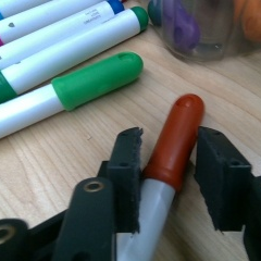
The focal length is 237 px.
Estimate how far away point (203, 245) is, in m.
0.097
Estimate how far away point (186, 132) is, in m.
0.092
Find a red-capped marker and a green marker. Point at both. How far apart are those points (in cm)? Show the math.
Red-capped marker: at (181, 130), depth: about 9.2 cm
Green marker: at (81, 81), depth: about 11.6 cm
Difference across the image: about 5.1 cm
Depth difference = 11.6 - 9.2 = 2.4 cm
Straight-line distance = sqrt(difference across the image^2 + depth difference^2) = sqrt(5.1^2 + 2.4^2) = 5.6 cm
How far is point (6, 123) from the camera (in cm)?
10.9
